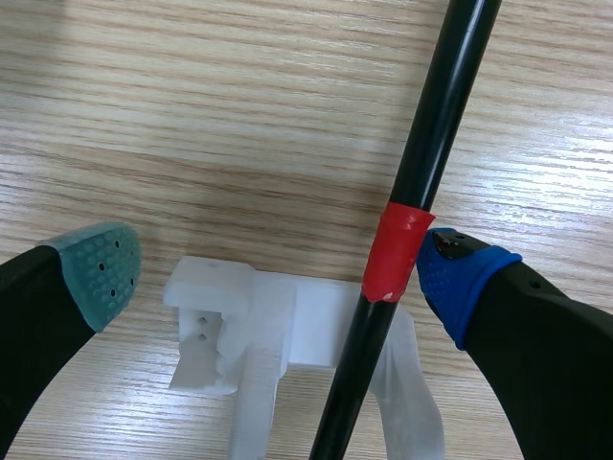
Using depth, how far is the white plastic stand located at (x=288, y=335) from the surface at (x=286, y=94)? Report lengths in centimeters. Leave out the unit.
8.1

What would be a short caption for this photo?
Gripper reaching for a taped rod

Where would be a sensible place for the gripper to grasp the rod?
At the red-taped section

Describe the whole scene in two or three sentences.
A thin black rod with a band of red tape slants over a translucent white plastic piece on a wood-grain surface. Two black gripper fingers reach in from the left and right, one with a teal tip and the other with a blue tip.

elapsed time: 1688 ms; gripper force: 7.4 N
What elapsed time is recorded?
1688 ms

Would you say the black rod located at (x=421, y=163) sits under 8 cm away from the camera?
no

